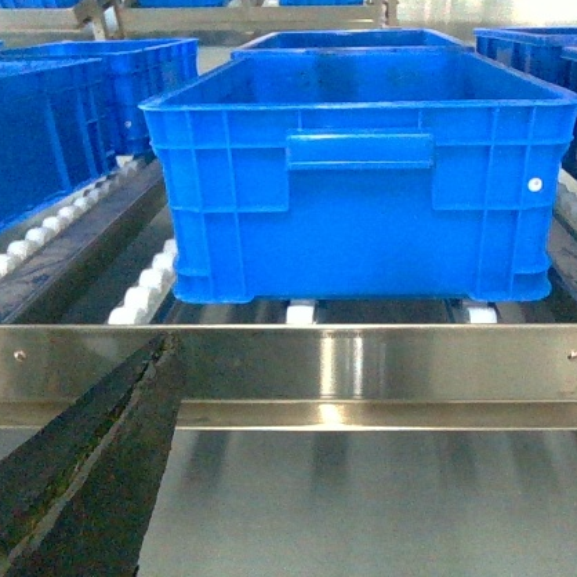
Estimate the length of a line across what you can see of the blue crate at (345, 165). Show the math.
Real span ≈ 29.4 cm
Edges: (162, 167), (561, 164)
Apparent span = √((561 - 162)² + (167 - 164)²) = 399 px
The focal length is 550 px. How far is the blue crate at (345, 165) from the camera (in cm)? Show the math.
Depth = focal length × real span / apparent span = 550 × 29.4 / 399 = 40.5 cm
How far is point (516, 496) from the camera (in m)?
0.673
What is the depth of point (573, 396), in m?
0.404
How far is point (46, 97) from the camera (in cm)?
66.7
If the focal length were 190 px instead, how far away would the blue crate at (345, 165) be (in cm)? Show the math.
Depth = focal length × real span / apparent span = 190 × 29.4 / 399 = 14.0 cm
